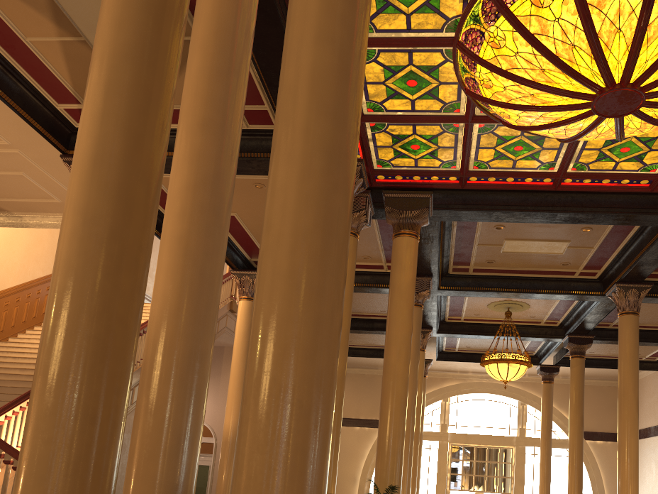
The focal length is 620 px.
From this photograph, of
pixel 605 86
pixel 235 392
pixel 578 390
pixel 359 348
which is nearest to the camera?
pixel 605 86

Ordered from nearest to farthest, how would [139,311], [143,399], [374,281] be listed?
1. [139,311]
2. [143,399]
3. [374,281]

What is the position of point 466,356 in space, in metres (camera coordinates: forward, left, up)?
(18.97, -4.39, -3.41)

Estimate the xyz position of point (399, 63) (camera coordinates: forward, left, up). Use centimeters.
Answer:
(648, -68, 177)

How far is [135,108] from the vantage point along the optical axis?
2.71 meters

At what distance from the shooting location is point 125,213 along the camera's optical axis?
256cm

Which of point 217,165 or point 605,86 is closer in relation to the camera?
point 217,165

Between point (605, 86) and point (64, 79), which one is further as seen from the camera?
point (64, 79)

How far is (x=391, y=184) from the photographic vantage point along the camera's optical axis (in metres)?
8.81

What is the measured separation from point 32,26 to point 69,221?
493 cm

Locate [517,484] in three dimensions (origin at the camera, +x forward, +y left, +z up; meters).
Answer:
(21.28, -7.07, -8.68)

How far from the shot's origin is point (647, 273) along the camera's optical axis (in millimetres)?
10310

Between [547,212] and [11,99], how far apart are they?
6658 mm

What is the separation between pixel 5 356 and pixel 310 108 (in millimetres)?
12528

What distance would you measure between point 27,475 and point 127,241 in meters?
0.94

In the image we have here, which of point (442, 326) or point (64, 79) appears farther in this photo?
point (442, 326)

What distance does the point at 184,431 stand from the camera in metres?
3.05

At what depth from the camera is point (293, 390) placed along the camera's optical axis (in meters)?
2.14

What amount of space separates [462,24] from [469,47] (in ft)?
0.76

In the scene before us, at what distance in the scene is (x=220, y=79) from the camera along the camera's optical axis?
3.70 m

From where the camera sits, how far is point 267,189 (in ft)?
8.34

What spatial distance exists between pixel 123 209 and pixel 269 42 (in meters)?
3.79

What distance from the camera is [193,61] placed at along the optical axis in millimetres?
3770
